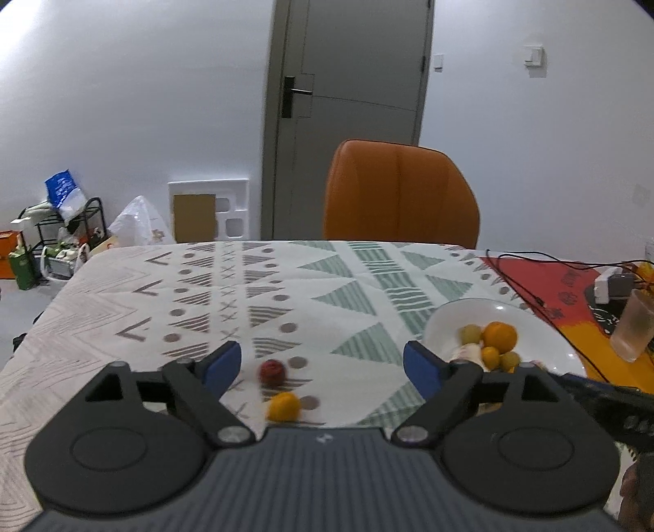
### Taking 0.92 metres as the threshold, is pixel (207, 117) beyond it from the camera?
Yes

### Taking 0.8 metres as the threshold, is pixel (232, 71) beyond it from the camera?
Yes

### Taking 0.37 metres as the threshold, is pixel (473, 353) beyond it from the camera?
No

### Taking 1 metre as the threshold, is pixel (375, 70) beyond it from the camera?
Yes

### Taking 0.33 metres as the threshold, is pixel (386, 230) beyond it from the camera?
Yes

